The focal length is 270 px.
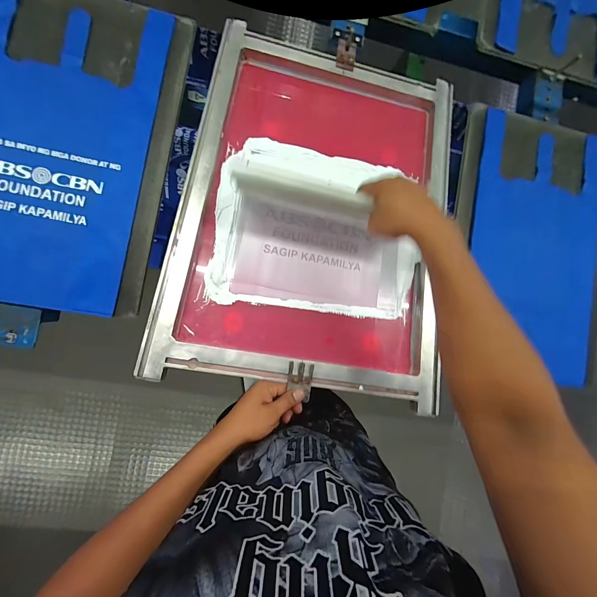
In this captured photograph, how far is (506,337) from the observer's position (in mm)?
268

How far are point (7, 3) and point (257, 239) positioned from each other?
0.628m

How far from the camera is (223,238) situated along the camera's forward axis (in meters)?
0.471

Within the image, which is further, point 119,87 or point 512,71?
point 512,71

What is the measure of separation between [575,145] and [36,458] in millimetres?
2166

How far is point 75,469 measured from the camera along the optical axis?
3.986 feet

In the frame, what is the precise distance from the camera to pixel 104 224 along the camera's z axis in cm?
51.0

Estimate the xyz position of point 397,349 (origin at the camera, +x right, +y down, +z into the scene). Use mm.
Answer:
(178, 91, 487)

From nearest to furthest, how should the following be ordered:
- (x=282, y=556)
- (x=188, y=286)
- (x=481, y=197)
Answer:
1. (x=282, y=556)
2. (x=188, y=286)
3. (x=481, y=197)

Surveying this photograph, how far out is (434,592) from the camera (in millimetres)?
180

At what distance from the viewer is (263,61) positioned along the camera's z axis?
53.8 cm

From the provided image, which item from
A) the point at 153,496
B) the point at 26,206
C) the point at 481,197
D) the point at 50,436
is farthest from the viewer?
the point at 50,436

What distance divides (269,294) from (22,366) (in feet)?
4.845

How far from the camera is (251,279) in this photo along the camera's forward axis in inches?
18.41

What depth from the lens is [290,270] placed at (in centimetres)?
48.3

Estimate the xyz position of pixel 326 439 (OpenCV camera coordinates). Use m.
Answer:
(0.040, 0.203, 0.390)

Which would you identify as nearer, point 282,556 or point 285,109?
point 282,556

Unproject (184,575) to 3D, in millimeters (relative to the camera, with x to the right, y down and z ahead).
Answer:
(-81, 197, 194)

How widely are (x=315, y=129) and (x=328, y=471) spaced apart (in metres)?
0.567

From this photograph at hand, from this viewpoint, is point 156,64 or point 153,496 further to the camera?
point 156,64

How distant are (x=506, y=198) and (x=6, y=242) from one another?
1.031 m

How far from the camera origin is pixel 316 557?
0.212 metres

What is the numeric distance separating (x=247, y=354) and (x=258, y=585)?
10.47 inches
